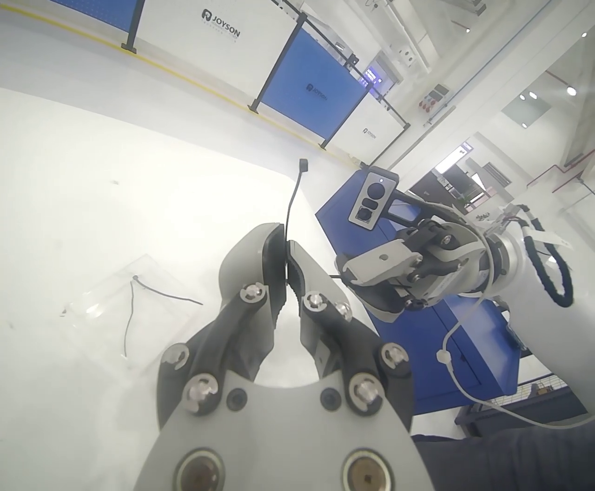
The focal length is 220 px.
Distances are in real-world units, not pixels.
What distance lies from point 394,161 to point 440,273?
497.4 centimetres

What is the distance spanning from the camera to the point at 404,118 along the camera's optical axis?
415.7cm

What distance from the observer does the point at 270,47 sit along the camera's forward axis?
8.194ft

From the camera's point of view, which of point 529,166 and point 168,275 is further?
point 529,166

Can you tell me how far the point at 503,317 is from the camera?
69.5cm

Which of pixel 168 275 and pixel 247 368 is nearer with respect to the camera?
pixel 247 368

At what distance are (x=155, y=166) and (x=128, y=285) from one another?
24.6 centimetres

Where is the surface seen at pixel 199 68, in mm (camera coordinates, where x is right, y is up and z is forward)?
(-1037, 2048, 2462)

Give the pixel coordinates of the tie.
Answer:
[303,165]

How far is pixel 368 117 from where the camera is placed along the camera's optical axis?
3.741m

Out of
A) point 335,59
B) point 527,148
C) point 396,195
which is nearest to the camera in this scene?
point 396,195

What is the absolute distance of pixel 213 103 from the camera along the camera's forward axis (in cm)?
245.9

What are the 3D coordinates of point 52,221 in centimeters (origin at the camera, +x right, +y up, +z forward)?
(-28.7, 2.9, 25.1)

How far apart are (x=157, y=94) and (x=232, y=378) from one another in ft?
8.475

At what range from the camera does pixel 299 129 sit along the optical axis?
3.494 meters

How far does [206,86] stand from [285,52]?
3.388 ft

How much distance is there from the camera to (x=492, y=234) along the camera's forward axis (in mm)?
194

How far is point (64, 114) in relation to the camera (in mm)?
348
